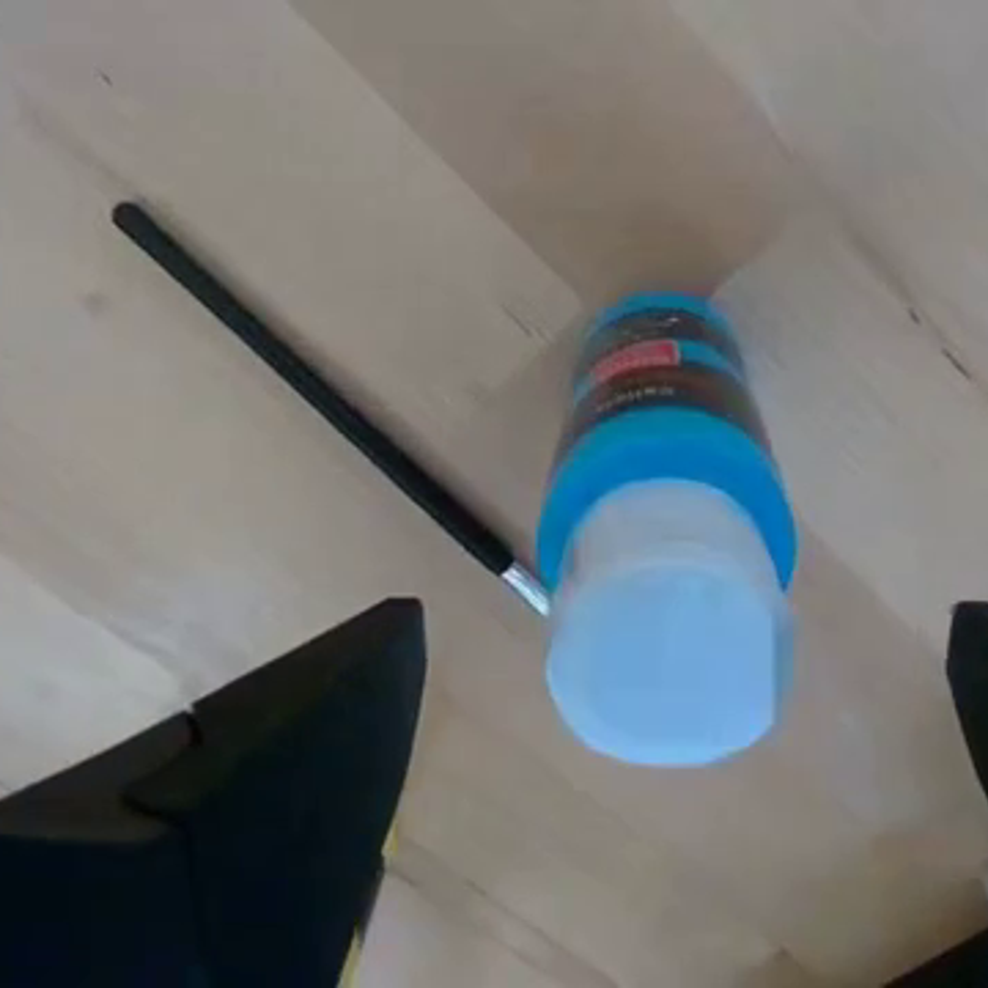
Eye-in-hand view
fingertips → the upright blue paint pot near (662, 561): 22 mm
